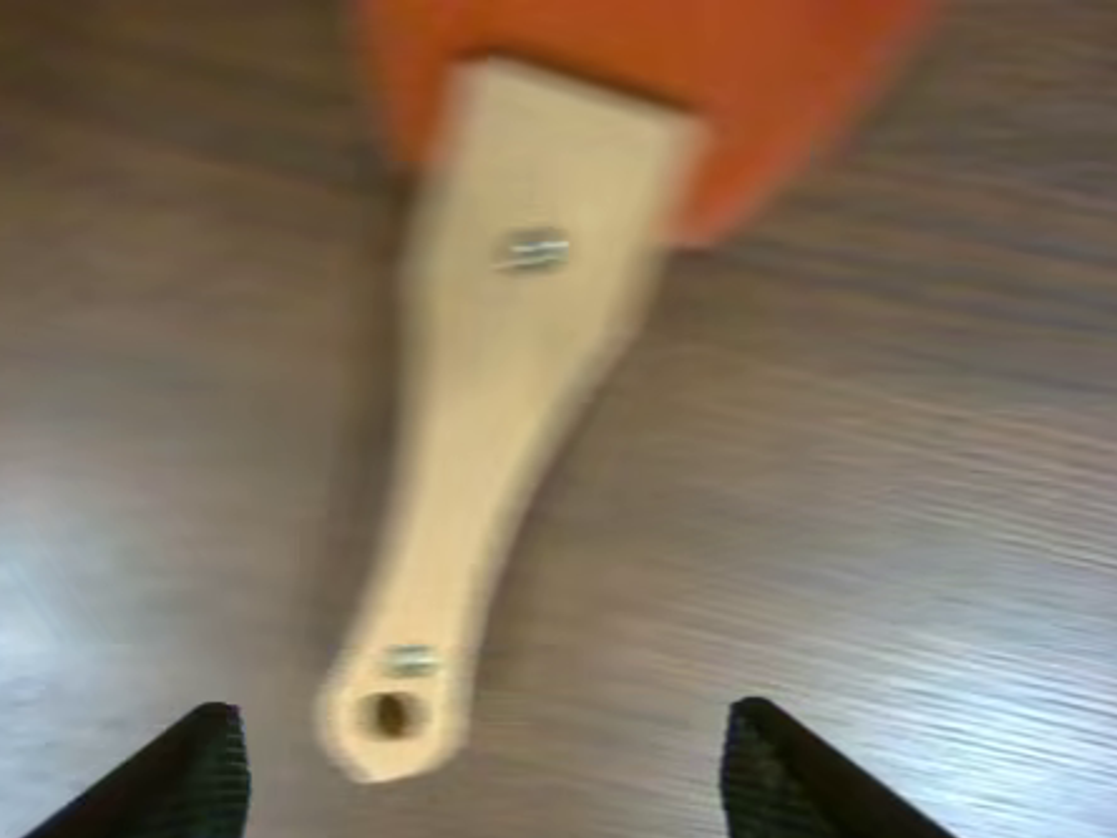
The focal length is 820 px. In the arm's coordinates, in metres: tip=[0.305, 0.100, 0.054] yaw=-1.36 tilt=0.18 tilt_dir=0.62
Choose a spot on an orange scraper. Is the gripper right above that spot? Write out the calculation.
Orange scraper: at (602, 122)
Spot straight below the gripper: (511, 530)
Offset right in the image ≈ 0.013 m
Offset up in the image ≈ 0.072 m
Image right, in the arm's axes = (cos(yaw), sin(yaw)) = (cos(-1.36), sin(-1.36)) = (0.209, -0.978)
Image up, in the arm's axes = (-sin(yaw), cos(yaw)) = (0.978, 0.209)
Move = offset right · image right + offset up · image up = 0.013 · (0.209, -0.978) + 0.072 · (0.978, 0.209) = (0.073, 0.002) m
Target = tip + move = (0.305, 0.100) + (0.073, 0.002) = (0.378, 0.102) m
Distance to move = √(0.073² + 0.002²) = 0.073 m
Lined up (within 0.02 m)? 0.073 ≥ 0.02, so no
